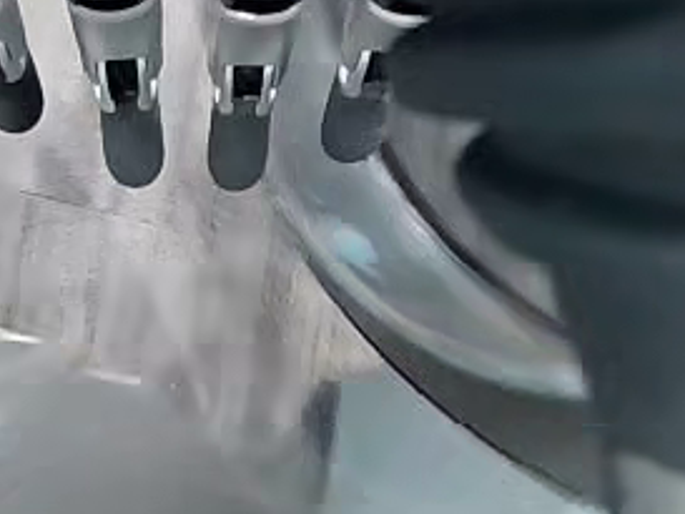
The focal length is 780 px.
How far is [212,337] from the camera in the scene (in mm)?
587

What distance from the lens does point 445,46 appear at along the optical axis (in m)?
0.070

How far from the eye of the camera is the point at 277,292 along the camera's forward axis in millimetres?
619

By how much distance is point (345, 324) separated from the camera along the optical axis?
64.8cm

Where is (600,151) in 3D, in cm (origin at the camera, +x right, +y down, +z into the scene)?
(1.9, -0.8, 6.4)

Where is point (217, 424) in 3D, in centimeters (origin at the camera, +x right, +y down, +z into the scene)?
(-9.5, 12.8, 58.3)

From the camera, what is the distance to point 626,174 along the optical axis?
2.52 inches

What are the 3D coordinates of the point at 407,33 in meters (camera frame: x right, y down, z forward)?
(0.006, -0.021, 0.077)

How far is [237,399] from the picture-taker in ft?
1.940

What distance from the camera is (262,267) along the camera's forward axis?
2.017 feet

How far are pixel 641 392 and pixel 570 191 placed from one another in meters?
0.019

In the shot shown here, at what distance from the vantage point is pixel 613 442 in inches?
3.21

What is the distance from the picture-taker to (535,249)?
0.240 ft
